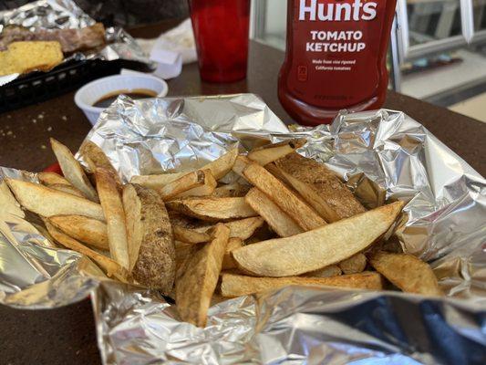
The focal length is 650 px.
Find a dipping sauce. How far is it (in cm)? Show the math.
Position in the image: (130, 94)
Opposite edges: (93, 104), (156, 92)
Span in pixels = sqrt((156 - 93)^2 + (104 - 92)^2) = 64 px
Actual span: about 4.9 cm
Distance = focal length * actual span / span in pixels = 650 * 4.9 / 64 = 49.8 cm
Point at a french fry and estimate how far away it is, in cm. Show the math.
Position in the image: (317, 245)
Opposite edges: (239, 267), (396, 218)
Span in pixels = sqrt((396 - 239)^2 + (267 - 218)^2) = 164 px
Actual span: about 7.8 cm
Distance = focal length * actual span / span in pixels = 650 * 7.8 / 164 = 30.9 cm
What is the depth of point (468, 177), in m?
0.35
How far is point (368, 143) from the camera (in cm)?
37.6
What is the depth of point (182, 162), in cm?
39.8
